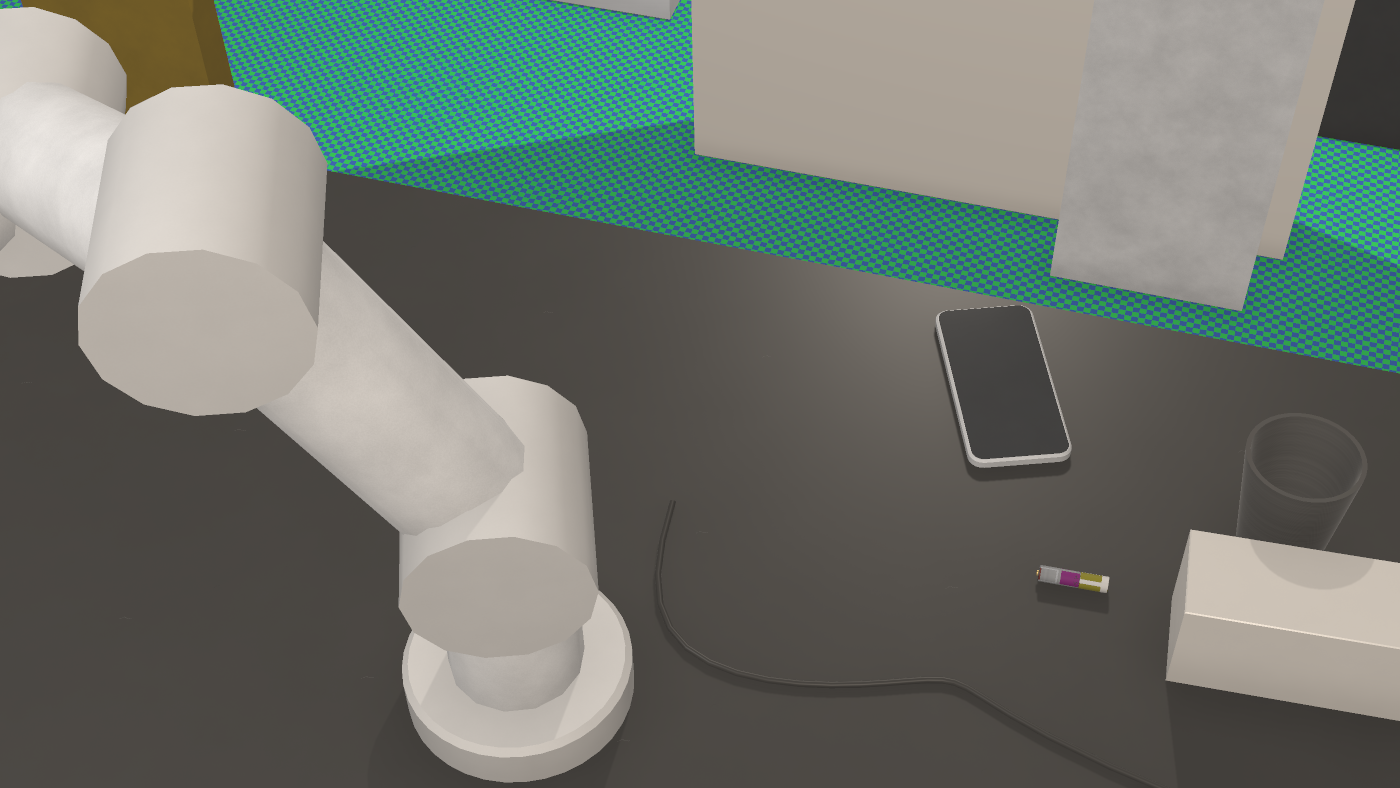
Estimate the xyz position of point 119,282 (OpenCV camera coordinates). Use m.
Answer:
(-0.251, -0.048, 0.835)

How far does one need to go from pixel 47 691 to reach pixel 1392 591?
81.2cm

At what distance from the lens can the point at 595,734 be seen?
1.132m

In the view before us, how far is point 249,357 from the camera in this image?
87.6 centimetres

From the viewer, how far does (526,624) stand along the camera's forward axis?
3.419 feet

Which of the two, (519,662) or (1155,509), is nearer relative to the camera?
(519,662)

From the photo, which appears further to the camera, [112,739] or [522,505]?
[112,739]

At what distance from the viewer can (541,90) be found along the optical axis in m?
2.951

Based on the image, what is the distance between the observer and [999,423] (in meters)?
1.314

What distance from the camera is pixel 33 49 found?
42.57 inches

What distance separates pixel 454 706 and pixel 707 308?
0.396 meters

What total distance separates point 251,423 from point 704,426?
313mm

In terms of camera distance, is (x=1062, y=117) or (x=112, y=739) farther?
(x=1062, y=117)

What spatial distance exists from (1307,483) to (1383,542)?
0.072 m

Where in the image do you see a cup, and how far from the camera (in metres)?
(1301,471), 1.224 metres

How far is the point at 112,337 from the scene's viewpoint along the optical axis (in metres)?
0.859

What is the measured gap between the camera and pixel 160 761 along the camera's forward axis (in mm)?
1152

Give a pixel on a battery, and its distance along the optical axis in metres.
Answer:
(1073, 578), 1.222 metres

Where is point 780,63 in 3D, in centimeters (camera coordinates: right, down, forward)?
(11.1, -45.7, 267.2)
